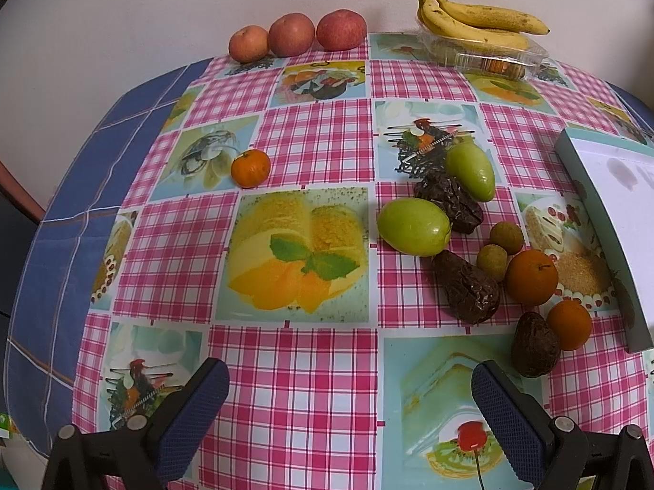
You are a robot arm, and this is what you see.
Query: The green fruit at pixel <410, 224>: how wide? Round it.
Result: 5 cm
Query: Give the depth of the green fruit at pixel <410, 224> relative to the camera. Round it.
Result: 18 cm
